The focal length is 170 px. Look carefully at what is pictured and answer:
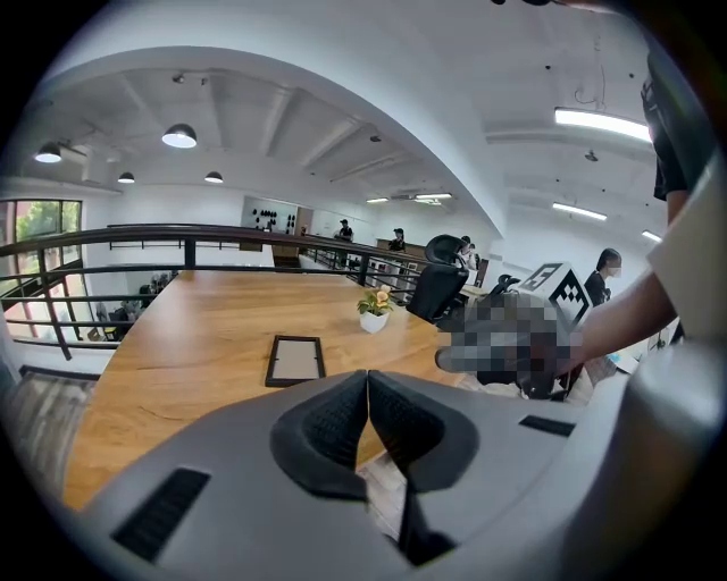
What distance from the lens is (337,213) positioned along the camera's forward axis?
5590 mm

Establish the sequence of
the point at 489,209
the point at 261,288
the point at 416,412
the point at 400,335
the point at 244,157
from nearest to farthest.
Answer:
1. the point at 416,412
2. the point at 400,335
3. the point at 261,288
4. the point at 489,209
5. the point at 244,157

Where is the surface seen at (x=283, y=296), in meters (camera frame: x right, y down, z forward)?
(-0.321, 0.030, 0.649)

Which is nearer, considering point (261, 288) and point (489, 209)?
point (261, 288)

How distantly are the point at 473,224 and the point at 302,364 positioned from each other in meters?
5.692

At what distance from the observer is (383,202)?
571.7 centimetres

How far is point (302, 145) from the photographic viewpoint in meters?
3.591

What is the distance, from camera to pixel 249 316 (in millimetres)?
458

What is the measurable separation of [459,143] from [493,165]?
152.8cm

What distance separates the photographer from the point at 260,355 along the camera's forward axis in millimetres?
326

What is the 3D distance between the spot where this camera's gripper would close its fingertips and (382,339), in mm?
418

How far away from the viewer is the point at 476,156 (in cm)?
206.4

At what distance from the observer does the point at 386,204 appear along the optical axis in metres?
5.720

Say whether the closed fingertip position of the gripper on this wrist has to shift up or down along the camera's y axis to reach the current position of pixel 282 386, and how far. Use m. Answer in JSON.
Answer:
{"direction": "down", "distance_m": 0.123}

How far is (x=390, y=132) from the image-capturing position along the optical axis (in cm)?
128.6

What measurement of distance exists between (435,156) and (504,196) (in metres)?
3.353

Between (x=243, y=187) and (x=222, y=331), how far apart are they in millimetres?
6009

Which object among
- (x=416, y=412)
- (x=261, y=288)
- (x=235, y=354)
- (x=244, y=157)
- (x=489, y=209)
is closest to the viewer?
(x=416, y=412)

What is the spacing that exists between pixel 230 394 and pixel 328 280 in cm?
84.7

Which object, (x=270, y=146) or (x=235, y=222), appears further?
(x=235, y=222)

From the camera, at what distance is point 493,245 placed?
160.31 inches

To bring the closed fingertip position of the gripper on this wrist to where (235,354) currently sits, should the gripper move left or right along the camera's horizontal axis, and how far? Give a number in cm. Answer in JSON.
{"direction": "left", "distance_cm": 28.1}

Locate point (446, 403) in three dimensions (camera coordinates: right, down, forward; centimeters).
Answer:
(3.6, 5.0, 6.2)

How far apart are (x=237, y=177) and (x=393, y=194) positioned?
5075 mm

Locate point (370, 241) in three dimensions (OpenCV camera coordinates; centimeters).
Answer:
(25.2, -166.2, 577.0)

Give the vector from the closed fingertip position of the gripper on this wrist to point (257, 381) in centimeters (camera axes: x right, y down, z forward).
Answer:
(-20.2, 11.7, 15.2)

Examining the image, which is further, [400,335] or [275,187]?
[275,187]
